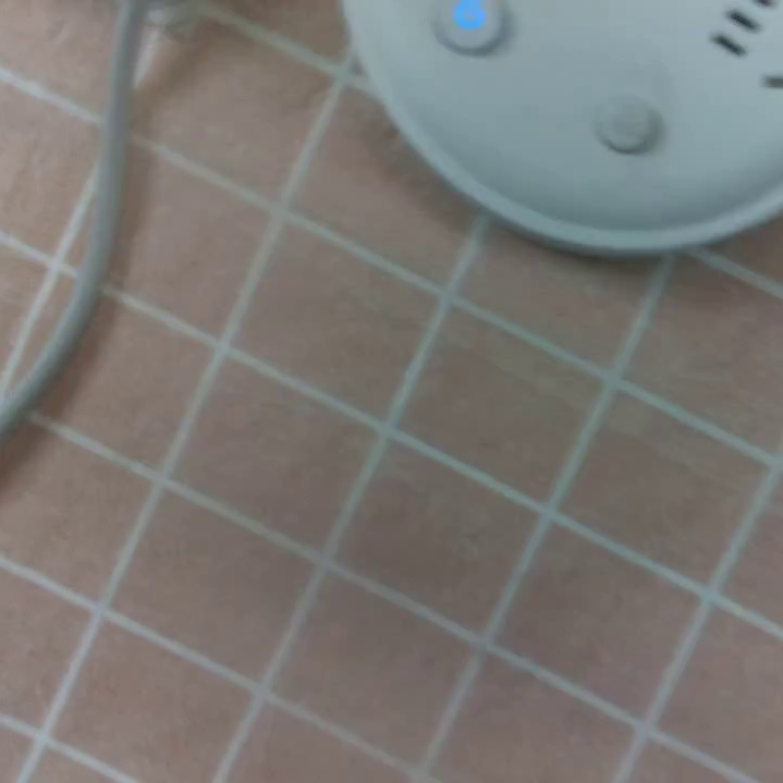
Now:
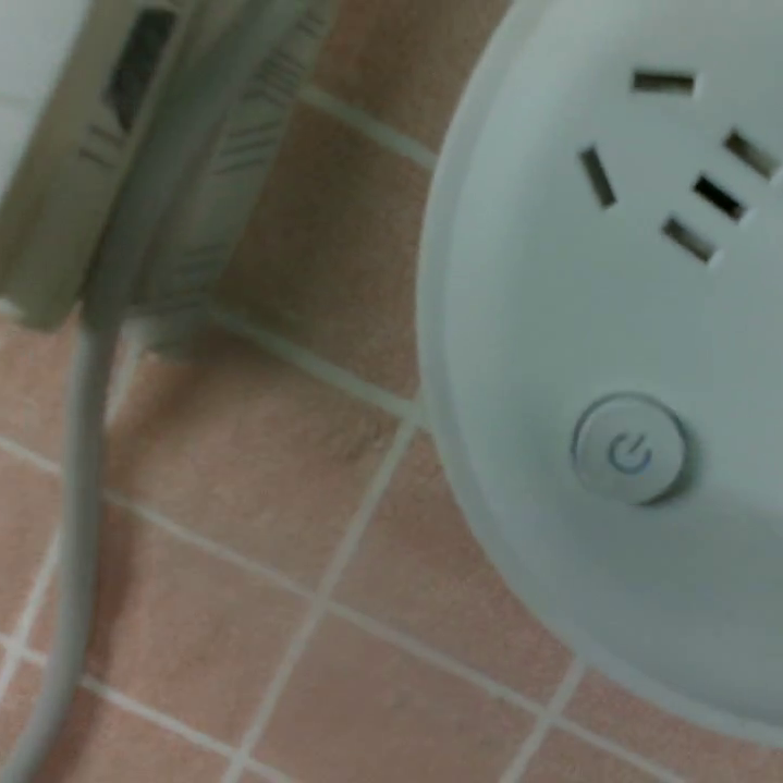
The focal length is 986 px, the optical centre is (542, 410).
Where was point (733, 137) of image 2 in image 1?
out of view
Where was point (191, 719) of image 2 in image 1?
[185, 314]
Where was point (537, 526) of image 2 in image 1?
[420, 79]
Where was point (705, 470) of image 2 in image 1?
[517, 24]
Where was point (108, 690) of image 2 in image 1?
[123, 296]
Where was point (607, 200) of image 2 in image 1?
out of view
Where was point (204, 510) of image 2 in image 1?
[199, 147]
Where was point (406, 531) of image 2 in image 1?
[339, 158]
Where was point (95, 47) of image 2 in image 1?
out of view
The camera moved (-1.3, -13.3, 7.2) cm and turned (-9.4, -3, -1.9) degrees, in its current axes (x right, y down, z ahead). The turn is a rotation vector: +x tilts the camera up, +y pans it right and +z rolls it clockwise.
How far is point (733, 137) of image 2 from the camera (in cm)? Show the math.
Match in image 1: out of view, so can't triangulate
Depth by eye ≈ 12.7 cm
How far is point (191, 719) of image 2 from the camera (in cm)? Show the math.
Match in image 1: (185, 314)
Lens distortion: small
Corrected for the turn = (185, 314) rotated by (9.4, 3, 1.9) degrees = (239, 138)
Parallax in y = 138 − 719 = -581 px
Pixels from centre = 138 − 410 = -272 px
Depth = (focal length × move down − pixels from centre × move ahead) ÷ parallax = (986 × (-13.3) − (-272) × 7.2) ÷ (-581) = (-13113.8 − (-1958.4)) ÷ (-581) = -11155.4 ÷ (-581) = 19.2 cm
